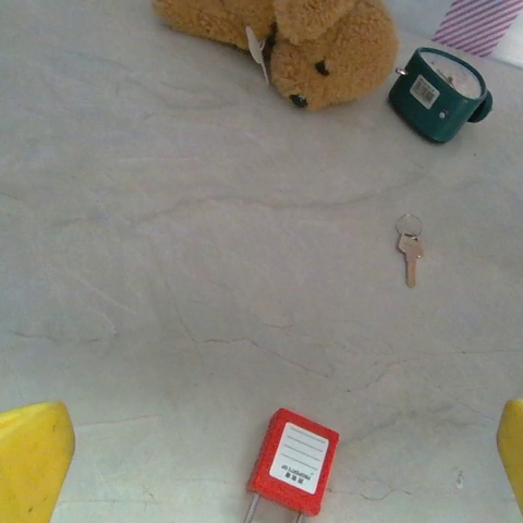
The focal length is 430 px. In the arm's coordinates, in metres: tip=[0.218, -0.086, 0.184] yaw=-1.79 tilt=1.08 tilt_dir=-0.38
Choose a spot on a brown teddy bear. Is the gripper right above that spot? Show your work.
Brown teddy bear: pixel (309, 39)
Going straight down, the gripper lands at: (191, 499)
Offset right in the picture ≈ 0.052 m
Offset up in the picture ≈ 0.342 m
Picture right, in the arm's axes = (cos(yaw), sin(yaw)) = (cos(-1.79), sin(-1.79)) = (-0.217, -0.976)
Picture up, in the arm's axes = (-sin(yaw), cos(yaw)) = (0.976, -0.217)
Move = offset right × picture right + offset up × picture up = 0.052 × (-0.217, -0.976) + 0.342 × (0.976, -0.217) = (0.323, -0.125) m
Goal = tip + move = (0.218, -0.086) + (0.323, -0.125) = (0.541, -0.211) m
Distance to move = √(0.323² + (-0.125)²) = 0.346 m
Lined up (within 0.02 m)? 0.346 ≥ 0.02, so no
